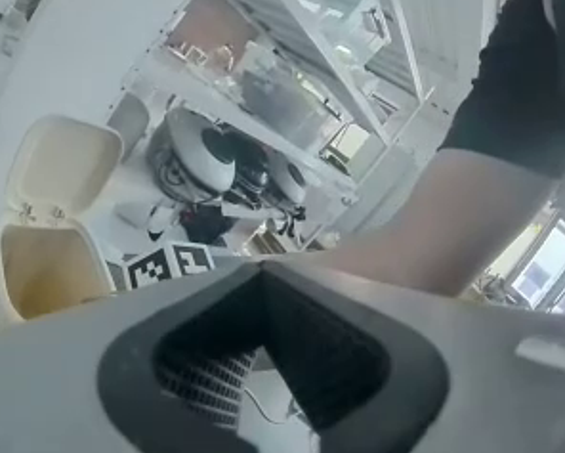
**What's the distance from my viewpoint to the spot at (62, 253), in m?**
0.570

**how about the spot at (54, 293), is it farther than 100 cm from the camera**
No

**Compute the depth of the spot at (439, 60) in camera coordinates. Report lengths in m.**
3.281

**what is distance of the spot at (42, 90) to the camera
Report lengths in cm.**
41.8

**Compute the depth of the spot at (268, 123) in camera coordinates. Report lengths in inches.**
50.5

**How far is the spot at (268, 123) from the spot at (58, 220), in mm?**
1001

